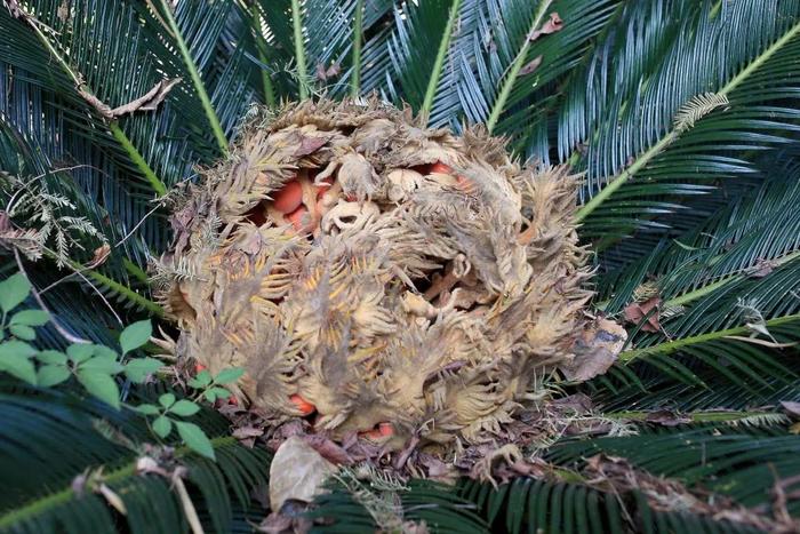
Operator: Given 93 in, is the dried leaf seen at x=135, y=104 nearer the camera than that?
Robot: yes
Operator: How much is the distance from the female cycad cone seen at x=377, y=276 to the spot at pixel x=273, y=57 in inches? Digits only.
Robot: 15.3
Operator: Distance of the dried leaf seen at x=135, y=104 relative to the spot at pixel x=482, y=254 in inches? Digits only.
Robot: 15.6
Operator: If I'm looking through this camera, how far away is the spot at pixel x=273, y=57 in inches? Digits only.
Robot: 51.5
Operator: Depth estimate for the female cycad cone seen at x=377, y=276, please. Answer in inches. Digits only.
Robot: 40.5
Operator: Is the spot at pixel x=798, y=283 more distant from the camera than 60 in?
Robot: no
